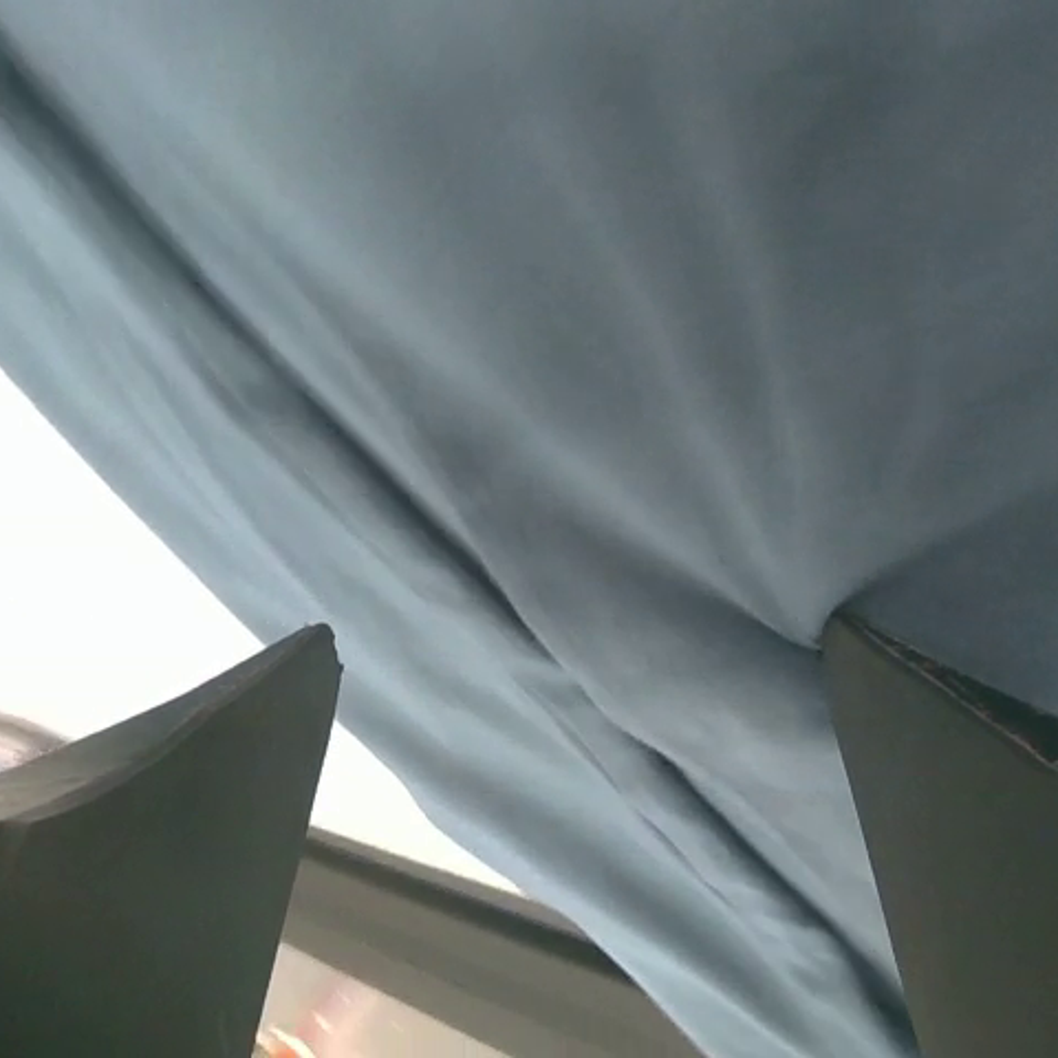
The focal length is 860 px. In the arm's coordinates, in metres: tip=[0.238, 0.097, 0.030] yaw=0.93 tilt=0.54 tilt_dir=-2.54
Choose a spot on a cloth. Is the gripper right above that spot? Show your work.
Cloth: at (558, 351)
Going straight down, the gripper lands at: (646, 552)
Gap right in the picture ≈ -0.020 m
Gap up in the picture ≈ 0.037 m
Picture right, in the arm's axes = (cos(yaw), sin(yaw)) = (cos(0.93), sin(0.93)) = (0.598, 0.802)
Picture up, in the arm's axes = (-sin(yaw), cos(yaw)) = (-0.802, 0.598)
Move = gap right * picture right + gap up * picture up = -0.020 * (0.598, 0.802) + 0.037 * (-0.802, 0.598) = (-0.042, 0.006) m
New position = tip + move = (0.238, 0.097) + (-0.042, 0.006) = (0.196, 0.103) m
Distance to move = sqrt((-0.042)^2 + 0.006^2) = 0.042 m
Lined up (within 0.02 m)? 0.042 >= 0.02, so no
